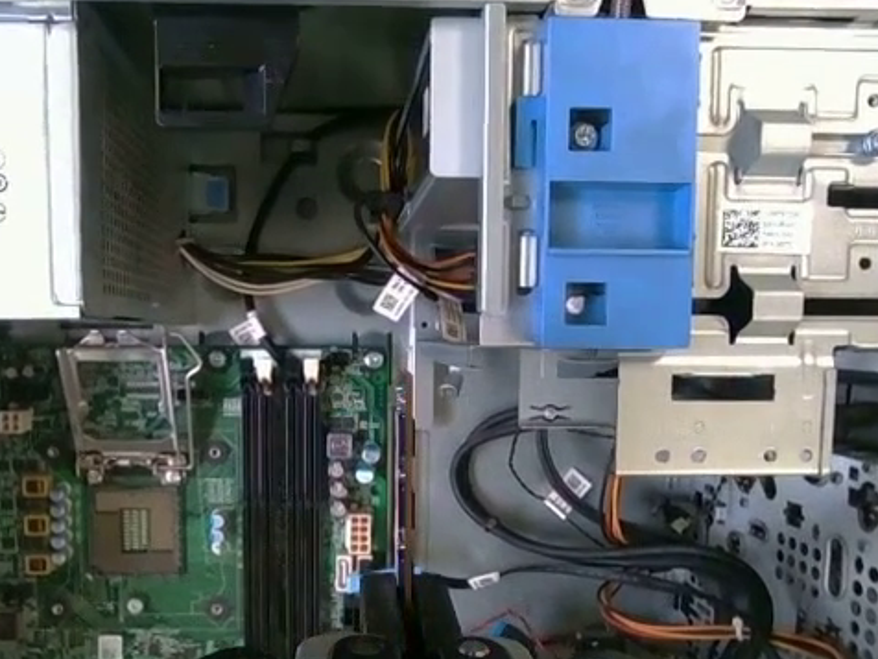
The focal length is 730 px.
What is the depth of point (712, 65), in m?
0.191
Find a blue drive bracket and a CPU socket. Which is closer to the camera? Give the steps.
Blue drive bracket: at (611, 176), depth ≈ 18.2 cm
CPU socket: at (141, 528), depth ≈ 34.3 cm
Depths: 18.2 < 34.3
Answer: blue drive bracket
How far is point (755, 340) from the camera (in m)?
0.197
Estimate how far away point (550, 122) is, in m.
0.181
